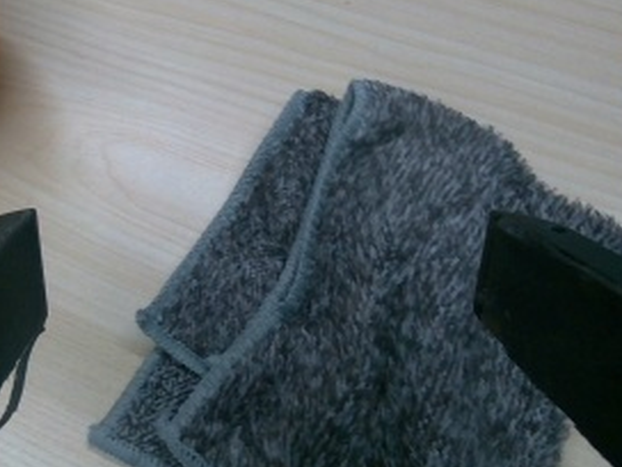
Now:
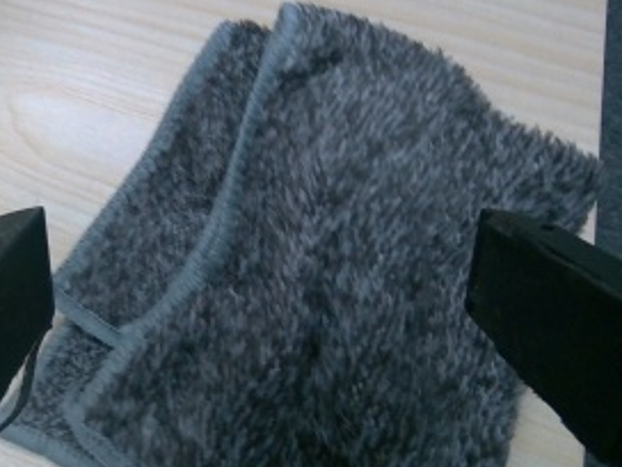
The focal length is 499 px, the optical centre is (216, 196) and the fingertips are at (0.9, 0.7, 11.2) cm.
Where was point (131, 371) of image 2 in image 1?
[221, 397]
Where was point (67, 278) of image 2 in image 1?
[159, 311]
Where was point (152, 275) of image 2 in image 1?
[232, 313]
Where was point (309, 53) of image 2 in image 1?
[377, 126]
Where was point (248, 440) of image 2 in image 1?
[326, 463]
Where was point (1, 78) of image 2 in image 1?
[96, 129]
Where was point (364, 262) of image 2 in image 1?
[427, 313]
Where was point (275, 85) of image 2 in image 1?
[346, 152]
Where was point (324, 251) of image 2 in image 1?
[391, 301]
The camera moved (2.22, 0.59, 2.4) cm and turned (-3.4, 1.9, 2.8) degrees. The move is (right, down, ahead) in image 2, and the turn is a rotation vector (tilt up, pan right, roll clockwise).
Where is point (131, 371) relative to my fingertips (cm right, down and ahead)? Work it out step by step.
Same point in image 1: (221, 397)
Lens distortion: small
Without the rotation = (221, 397) rotated by (3.4, -1.9, -2.8) degrees = (213, 363)
Parallax in x = 213 − 131 = 82 px
Pixels from centre = 213 − 216 = -3 px
Depth = (focal length × move right − pixels from centre × move ahead) ÷ parallax = (499 × 2.22 − (-3) × 2.4) ÷ 82 = (1107.78 − (-7.2)) ÷ 82 = 1114.98 ÷ 82 = 13.6 cm
Right of the camera = (x − centre x) × depth ÷ focal length = (131 − 216) × 13.6 ÷ 499 = -2.3 cm
Down from the camera = (y − centre y) × depth ÷ focal length = (371 − 196) × 13.6 ÷ 499 = 4.8 cm
From the fingertips = (right, down, depth) − fingertips = (-2.3, 4.8, 13.6) − (0.9, 0.7, 11.2) = (-3.2, 4.1, 2.4) cm
Would closing now pinch that exact spot? no
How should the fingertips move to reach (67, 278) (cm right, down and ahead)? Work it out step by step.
Same point in image 1: (159, 311)
Lens distortion: small
Without the rotation = (159, 311) rotated by (3.4, -1.9, -2.8) degrees = (148, 284)
Parallax in x = 148 − 67 = 81 px
Pixels from centre = 148 − 216 = -68 px
Depth = (focal length × move right − pixels from centre × move ahead) ÷ parallax = (499 × 2.22 − (-68) × 2.4) ÷ 81 = (1107.78 − (-163.2)) ÷ 81 = 1270.98 ÷ 81 = 15.7 cm
Right of the camera = (x − centre x) × depth ÷ focal length = (67 − 216) × 15.7 ÷ 499 = -4.7 cm
Down from the camera = (y − centre y) × depth ÷ focal length = (278 − 196) × 15.7 ÷ 499 = 2.6 cm
From the fingertips = (right, down, depth) − fingertips = (-4.7, 2.6, 15.7) − (0.9, 0.7, 11.2) = (-5.6, 1.9, 4.5) cm
Would closing now pinch that exact spot? no
